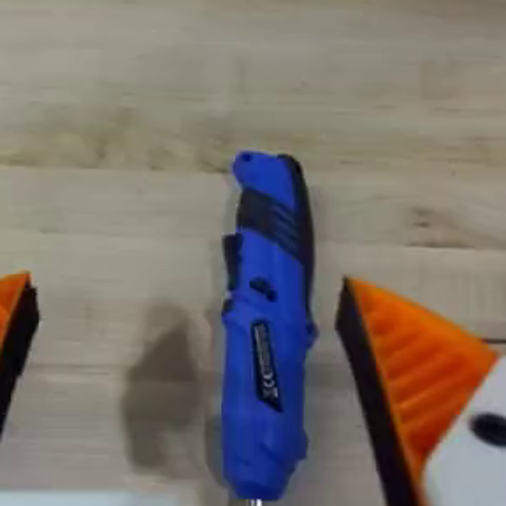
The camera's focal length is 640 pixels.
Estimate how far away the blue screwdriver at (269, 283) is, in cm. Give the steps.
Physical size ≈ 20.0 cm
Edges: (269, 155), (269, 501)
Size in the image = 501 - 155 = 346 px
Distance = focal length * physical size / size in the image = 640 * 20.0 / 346 = 37.0 cm
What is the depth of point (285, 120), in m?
0.439
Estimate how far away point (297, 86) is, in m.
0.445
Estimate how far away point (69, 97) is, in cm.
45.3
